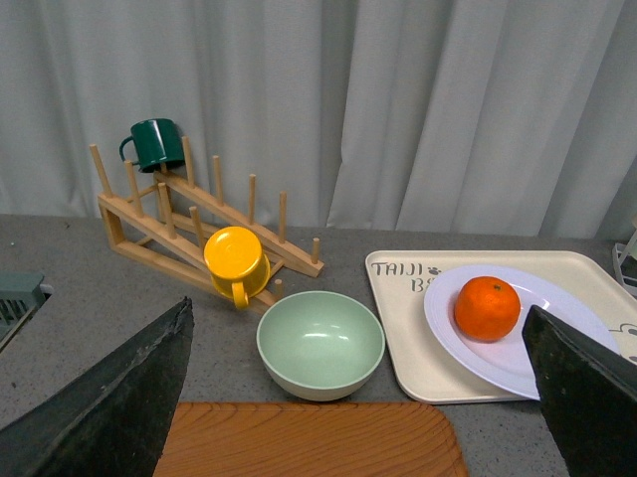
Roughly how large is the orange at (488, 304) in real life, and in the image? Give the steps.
True size: about 7.9 cm
Edges: (477, 339), (497, 278)
Size in the image = sqrt((497 - 477)^2 + (339 - 278)^2) = 64 px
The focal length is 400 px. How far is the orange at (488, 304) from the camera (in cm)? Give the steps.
Depth = focal length * true size / size in the image = 400 * 7.9 / 64 = 49.4 cm
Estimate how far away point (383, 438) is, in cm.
37.6
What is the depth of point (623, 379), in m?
0.072
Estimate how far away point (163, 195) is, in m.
0.546
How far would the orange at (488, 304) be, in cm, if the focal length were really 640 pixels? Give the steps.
Depth = focal length * true size / size in the image = 640 * 7.9 / 64 = 79.0 cm
